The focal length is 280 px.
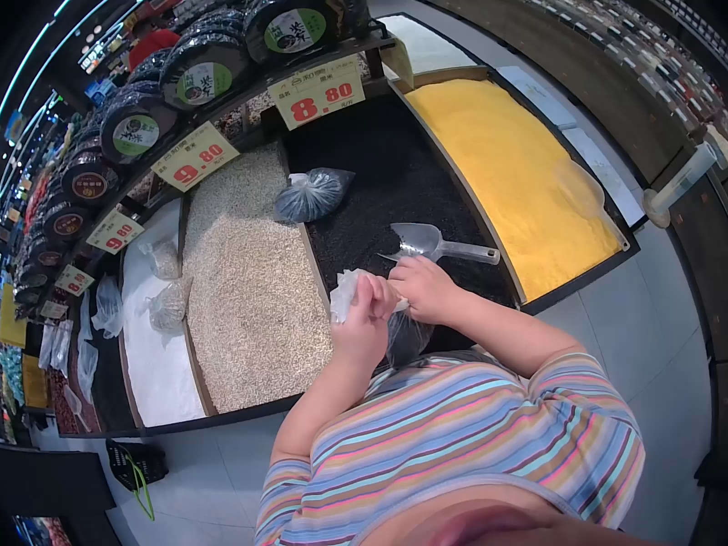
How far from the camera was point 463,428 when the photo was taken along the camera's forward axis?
220 millimetres

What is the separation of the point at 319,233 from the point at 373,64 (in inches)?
21.73

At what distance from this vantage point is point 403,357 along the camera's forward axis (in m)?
0.430

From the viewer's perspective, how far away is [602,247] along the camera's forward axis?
0.508 meters

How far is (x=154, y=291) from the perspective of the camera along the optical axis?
26.21 inches

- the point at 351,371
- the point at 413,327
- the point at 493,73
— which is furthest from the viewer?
the point at 493,73

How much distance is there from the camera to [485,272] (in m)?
0.561

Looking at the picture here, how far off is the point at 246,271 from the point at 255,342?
0.566ft

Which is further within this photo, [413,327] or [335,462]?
[413,327]

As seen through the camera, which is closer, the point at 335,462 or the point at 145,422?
the point at 335,462

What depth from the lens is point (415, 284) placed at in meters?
0.383

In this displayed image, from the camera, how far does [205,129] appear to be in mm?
520

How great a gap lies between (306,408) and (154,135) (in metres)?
0.661

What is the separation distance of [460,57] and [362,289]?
104.5 cm

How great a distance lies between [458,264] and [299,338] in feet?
1.265

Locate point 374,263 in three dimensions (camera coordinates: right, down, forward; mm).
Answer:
(23, -22, 620)

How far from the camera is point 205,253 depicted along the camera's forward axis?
0.655m

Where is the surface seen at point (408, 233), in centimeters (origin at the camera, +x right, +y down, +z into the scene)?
(10.1, -9.1, 63.0)

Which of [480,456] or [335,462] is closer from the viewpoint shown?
[480,456]

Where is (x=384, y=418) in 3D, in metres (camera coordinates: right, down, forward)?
(0.021, 0.157, 0.273)

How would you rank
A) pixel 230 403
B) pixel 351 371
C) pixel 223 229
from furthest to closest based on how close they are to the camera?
1. pixel 223 229
2. pixel 230 403
3. pixel 351 371

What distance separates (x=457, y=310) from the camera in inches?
14.48

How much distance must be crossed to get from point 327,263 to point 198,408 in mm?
517
